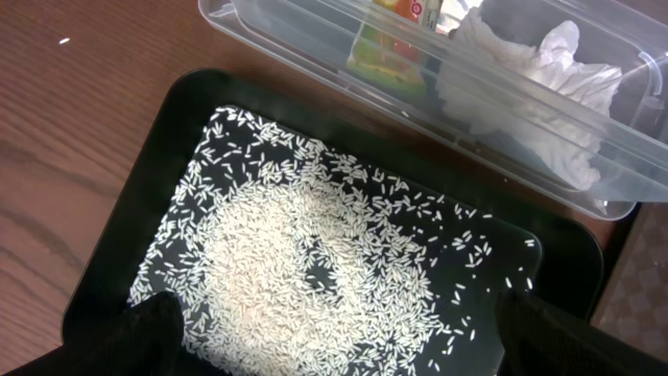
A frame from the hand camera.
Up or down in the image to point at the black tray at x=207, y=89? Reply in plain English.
The gripper should go up.
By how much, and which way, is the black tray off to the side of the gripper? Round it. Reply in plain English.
From here, 8 cm to the left.
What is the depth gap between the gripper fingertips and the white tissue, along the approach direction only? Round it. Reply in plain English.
Around 14 cm to go.
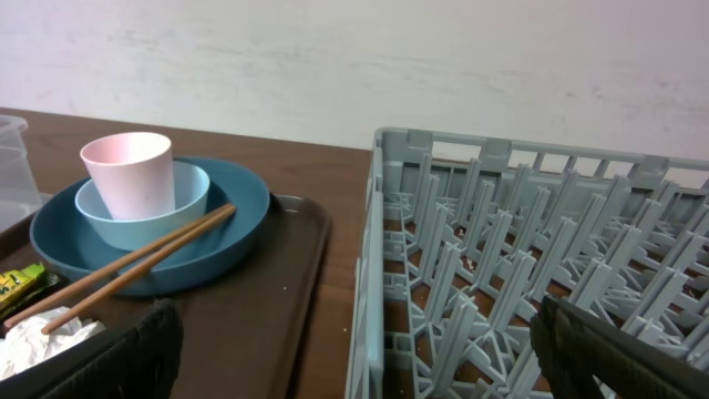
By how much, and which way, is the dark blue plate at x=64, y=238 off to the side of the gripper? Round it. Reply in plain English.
From here, 26 cm to the left.
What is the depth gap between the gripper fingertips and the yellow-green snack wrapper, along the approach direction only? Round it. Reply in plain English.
Around 16 cm to go.
